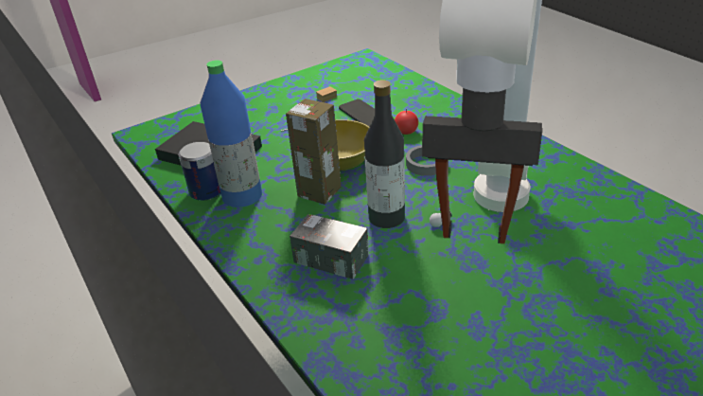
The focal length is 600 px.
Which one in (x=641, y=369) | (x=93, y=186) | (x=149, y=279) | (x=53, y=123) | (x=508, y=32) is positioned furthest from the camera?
(x=641, y=369)

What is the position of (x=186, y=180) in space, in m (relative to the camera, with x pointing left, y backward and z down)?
(0.354, -1.315, -0.038)

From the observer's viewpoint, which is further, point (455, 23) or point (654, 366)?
point (654, 366)

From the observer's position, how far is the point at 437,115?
1583 millimetres

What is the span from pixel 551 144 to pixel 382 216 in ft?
1.658

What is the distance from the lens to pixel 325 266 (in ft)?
3.676

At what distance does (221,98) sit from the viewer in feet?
3.838

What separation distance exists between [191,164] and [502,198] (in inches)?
25.55

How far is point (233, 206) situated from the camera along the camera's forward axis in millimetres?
1311

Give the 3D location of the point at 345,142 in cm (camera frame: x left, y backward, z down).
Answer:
(1.4, -147.0, -13.5)

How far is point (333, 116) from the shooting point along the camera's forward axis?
1.234 metres

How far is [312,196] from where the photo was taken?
1.302m

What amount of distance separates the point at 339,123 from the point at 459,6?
83.8cm

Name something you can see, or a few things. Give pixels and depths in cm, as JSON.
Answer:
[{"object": "block", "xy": [326, 94], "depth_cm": 167.3}, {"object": "can", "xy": [199, 171], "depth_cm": 128.8}, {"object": "bottle", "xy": [384, 163], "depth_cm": 112.7}, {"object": "box", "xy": [329, 245], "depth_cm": 108.6}]

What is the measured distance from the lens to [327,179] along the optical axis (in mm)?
1280

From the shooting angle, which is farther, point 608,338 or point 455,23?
point 608,338

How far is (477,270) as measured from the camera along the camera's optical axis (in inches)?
43.51

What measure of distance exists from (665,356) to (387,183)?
55.3 centimetres
